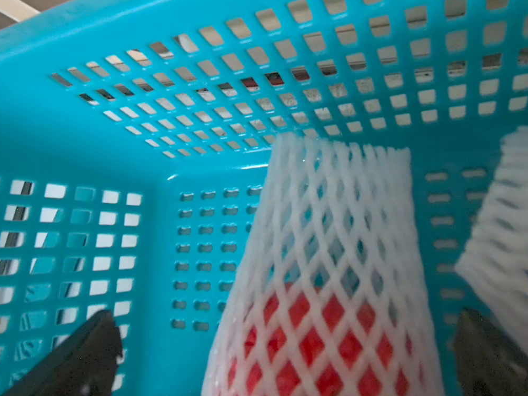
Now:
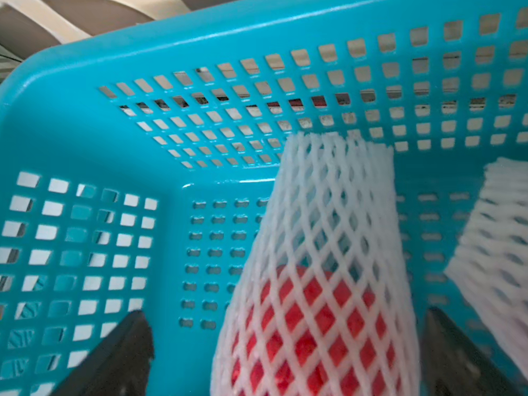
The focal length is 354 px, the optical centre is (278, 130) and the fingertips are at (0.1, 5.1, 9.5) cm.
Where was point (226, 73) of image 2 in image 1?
[186, 47]
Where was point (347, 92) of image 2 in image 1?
[331, 60]
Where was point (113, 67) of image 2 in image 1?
[61, 48]
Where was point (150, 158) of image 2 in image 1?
[126, 150]
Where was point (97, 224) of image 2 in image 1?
[72, 226]
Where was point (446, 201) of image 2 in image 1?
[458, 180]
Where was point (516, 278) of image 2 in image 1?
out of view
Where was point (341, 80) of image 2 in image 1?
[322, 45]
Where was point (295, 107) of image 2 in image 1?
[273, 82]
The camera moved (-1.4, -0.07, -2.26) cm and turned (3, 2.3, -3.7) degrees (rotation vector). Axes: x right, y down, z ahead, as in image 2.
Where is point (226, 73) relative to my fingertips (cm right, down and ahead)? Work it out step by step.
Match in image 1: (186, 47)
Lens distortion: small
Without the rotation = (186, 47) rotated by (-3, -2.3, 3.7) degrees = (177, 59)
Disparity in x = 177 − 226 = -49 px
Pixels from centre = 177 − 278 = -101 px
Depth = (focal length × move right − pixels from centre × move ahead) ÷ disparity = (354 × (-1.4) − (-101) × (-2.26)) ÷ (-49) = (-495.6 − 228.26) ÷ (-49) = -723.86 ÷ (-49) = 14.8 cm
Right of the camera ≈ -2.2 cm
Down from the camera ≈ -2.2 cm
Offset = (right, down, depth) − fingertips = (-2.2, -2.2, 14.8) − (0.1, 5.1, 9.5) = (-2.3, -7.3, 5.3) cm
Between the fingers? no
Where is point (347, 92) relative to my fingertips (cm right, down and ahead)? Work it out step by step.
Match in image 1: (331, 60)
Lens distortion: small
Without the rotation = (331, 60) rotated by (-3, -2.3, 3.7) degrees = (320, 82)
Disparity in x = 320 − 347 = -27 px
Pixels from centre = 320 − 278 = 42 px
Depth = (focal length × move right − pixels from centre × move ahead) ÷ disparity = (354 × (-1.4) − 42 × (-2.26)) ÷ (-27) = (-495.6 − (-94.92)) ÷ (-27) = -400.68 ÷ (-27) = 14.8 cm
Right of the camera = (x − centre x) × depth ÷ focal length = (347 − 278) × 14.8 ÷ 354 = 2.9 cm
Down from the camera = (y − centre y) × depth ÷ focal length = (92 − 130) × 14.8 ÷ 354 = -1.6 cm
Offset = (right, down, depth) − fingertips = (2.9, -1.6, 14.8) − (0.1, 5.1, 9.5) = (2.8, -6.7, 5.3) cm
Between the fingers? no
